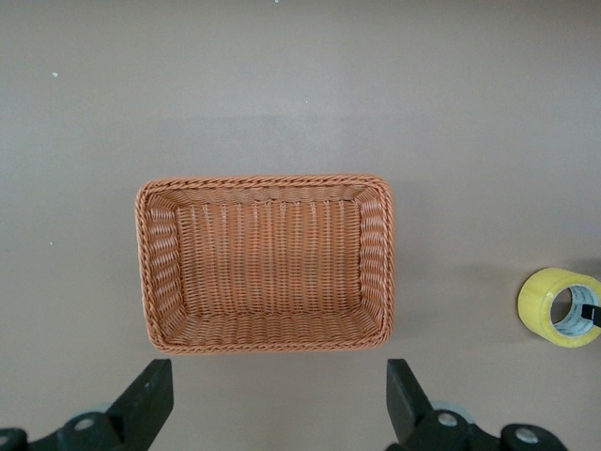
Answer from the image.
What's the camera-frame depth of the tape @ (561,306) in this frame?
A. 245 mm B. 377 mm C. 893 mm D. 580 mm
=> D
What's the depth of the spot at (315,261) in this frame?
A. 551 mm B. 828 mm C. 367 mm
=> A
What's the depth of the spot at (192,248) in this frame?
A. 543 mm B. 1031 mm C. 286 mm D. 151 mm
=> A
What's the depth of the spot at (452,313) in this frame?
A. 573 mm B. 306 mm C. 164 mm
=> A
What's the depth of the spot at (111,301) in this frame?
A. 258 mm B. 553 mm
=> B
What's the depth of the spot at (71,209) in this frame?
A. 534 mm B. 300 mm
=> A
